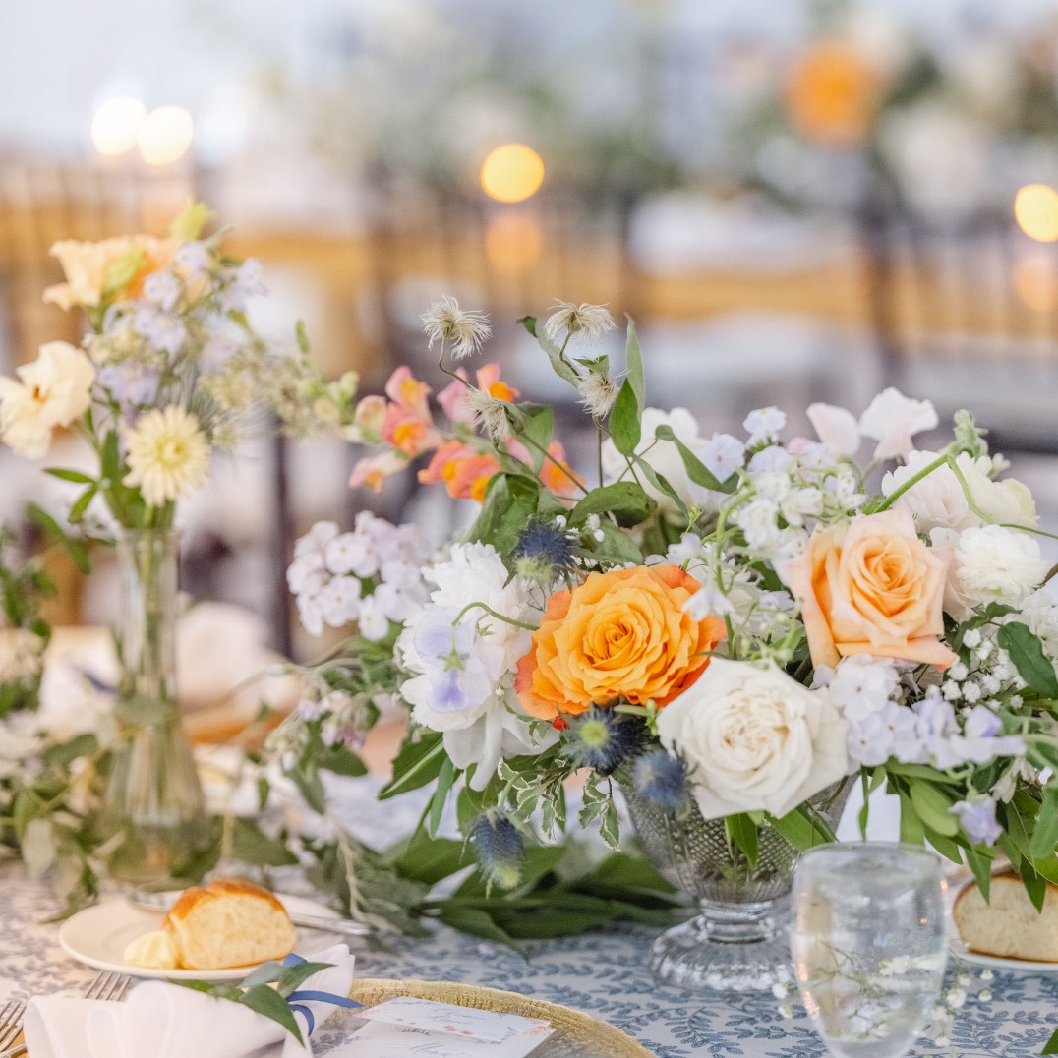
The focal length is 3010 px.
Query: Who is nearer to the camera, the glass bud vase seen at x=149, y=726 or the water goblet?
Result: the water goblet
Query: Who is nearer to the camera, the surface at x=710, y=775 or the surface at x=346, y=869?
Result: the surface at x=710, y=775
Query: Who is nearer to the camera, the surface at x=652, y=479 or the surface at x=100, y=754?
Result: the surface at x=652, y=479
Query: Report the depth value at the white bread plate seen at x=134, y=921. I need it in m.
Result: roughly 1.8 m
Query: In three-dimensional space, how far apart are the white bread plate seen at x=134, y=921 and the water goblet seen at x=867, y=976 in m?
Result: roughly 0.5 m
Query: what's the real distance the glass bud vase seen at x=149, y=726 to the surface at x=652, y=479
I need it in m.
Result: roughly 0.4 m
Query: Q: distance between the surface at x=100, y=754 and the surface at x=710, y=775 in m?
Result: roughly 0.6 m
